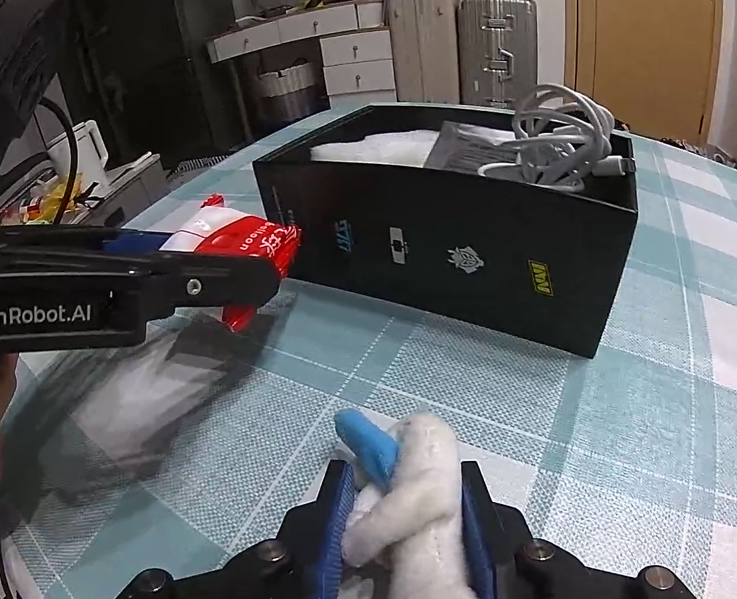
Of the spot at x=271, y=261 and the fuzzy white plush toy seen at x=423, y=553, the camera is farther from the spot at x=271, y=261.
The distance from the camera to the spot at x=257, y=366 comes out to 19.2 centimeters.
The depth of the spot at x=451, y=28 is 153.0 centimeters.
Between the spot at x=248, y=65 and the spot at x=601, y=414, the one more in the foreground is the spot at x=601, y=414.
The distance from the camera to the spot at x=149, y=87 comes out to 210.0 centimeters.
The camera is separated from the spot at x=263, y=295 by 15.1 centimeters.
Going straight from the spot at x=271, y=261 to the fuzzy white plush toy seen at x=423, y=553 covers 12.7 centimeters.
